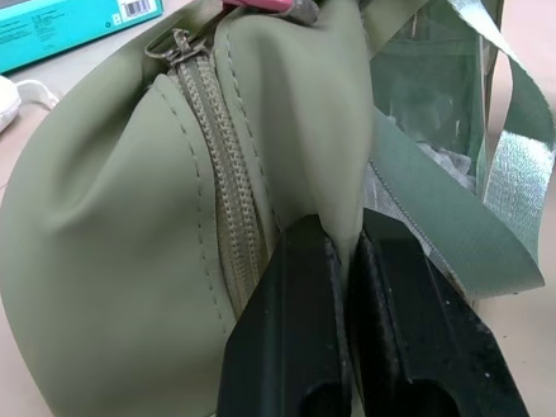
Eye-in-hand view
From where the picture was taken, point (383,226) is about 8.3 cm away.
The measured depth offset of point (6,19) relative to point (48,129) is 34.7 cm.
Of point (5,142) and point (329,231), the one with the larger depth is point (5,142).
